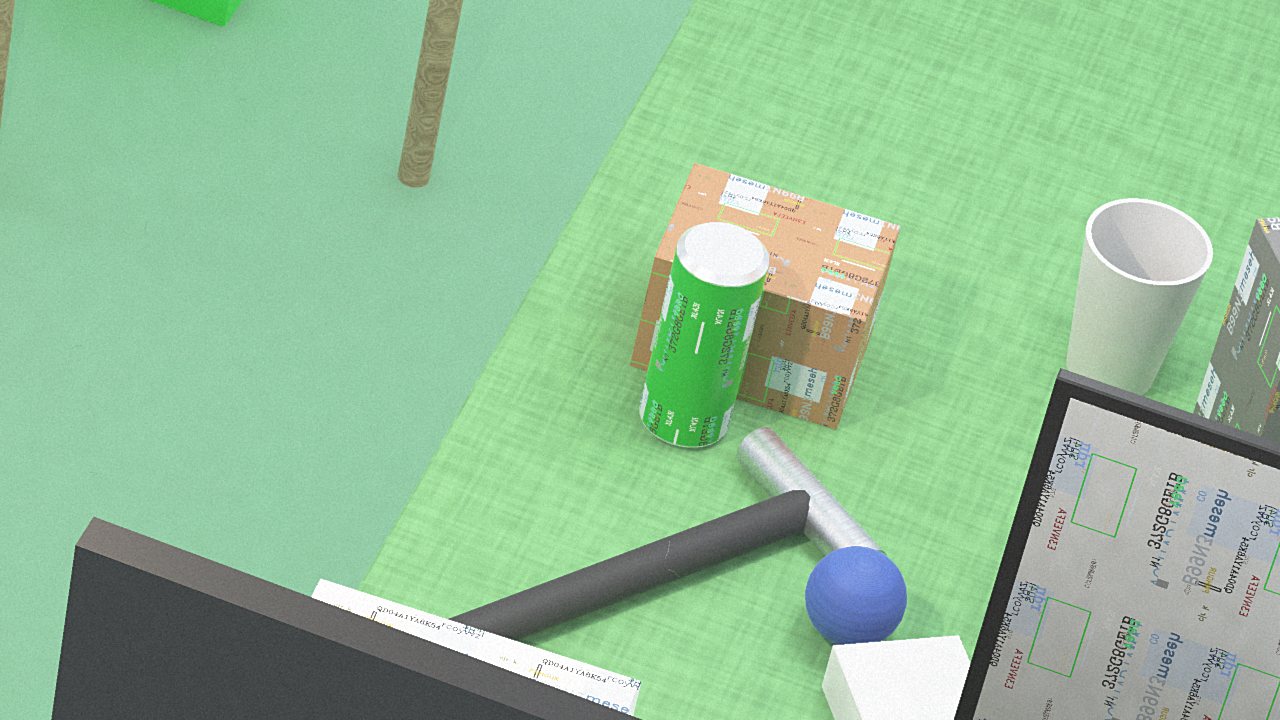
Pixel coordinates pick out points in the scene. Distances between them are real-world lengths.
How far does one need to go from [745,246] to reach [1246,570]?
2.016 feet

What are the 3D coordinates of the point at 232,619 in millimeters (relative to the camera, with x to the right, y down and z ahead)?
(-176, 112, 2323)

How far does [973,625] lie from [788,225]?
26.6 centimetres

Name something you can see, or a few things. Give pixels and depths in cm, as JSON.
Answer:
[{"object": "hammer", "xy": [687, 547], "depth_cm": 300.7}, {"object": "box", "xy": [798, 292], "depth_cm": 308.6}]

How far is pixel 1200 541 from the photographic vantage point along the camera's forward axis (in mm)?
2483

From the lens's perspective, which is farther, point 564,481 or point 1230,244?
point 1230,244

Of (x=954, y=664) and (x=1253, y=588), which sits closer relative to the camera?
(x=1253, y=588)

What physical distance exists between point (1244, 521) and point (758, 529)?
1.977ft

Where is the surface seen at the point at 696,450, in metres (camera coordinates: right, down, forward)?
(0.033, 0.052, 3.103)

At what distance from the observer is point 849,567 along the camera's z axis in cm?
297.3

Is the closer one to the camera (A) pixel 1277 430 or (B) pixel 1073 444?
(B) pixel 1073 444

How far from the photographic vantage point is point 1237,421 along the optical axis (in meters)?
3.074

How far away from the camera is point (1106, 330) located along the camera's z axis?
3.157m

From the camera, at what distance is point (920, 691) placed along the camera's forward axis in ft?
9.648

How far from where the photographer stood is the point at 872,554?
9.784 ft

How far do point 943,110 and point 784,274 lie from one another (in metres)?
0.315

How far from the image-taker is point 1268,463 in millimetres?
2442

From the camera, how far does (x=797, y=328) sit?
10.153ft
